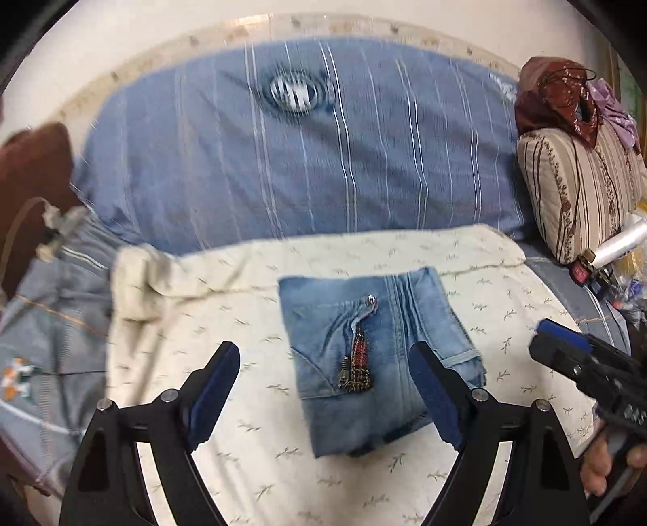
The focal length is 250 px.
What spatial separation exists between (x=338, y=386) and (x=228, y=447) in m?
0.15

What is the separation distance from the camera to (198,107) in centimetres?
34.9

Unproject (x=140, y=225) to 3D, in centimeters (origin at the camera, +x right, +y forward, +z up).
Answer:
(-37.3, 39.9, 10.8)

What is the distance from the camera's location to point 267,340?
32.0cm

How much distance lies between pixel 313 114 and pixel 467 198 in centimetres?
37.5

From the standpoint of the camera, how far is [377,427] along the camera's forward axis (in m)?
0.17

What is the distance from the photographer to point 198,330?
332 mm

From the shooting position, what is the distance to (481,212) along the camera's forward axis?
484mm

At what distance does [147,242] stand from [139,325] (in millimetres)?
192

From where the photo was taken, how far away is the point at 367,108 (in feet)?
1.28

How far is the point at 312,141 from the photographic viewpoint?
0.41 m

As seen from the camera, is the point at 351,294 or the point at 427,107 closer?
the point at 351,294

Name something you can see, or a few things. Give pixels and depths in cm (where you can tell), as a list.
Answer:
- cream leaf-print cloth (242, 445): 21.4 cm
- pants (364, 355): 22.9 cm
- striped cushion (578, 190)
- brown cushion (31, 169)
- blue striped bedcover (323, 162): 42.2 cm

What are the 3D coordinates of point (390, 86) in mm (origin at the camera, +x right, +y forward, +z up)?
(135, 376, 385)

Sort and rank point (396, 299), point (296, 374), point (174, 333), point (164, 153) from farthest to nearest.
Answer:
point (164, 153) → point (174, 333) → point (396, 299) → point (296, 374)

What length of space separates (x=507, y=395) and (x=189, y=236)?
58.9cm

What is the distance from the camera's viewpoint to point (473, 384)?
198 millimetres

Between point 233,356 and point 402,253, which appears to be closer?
point 233,356
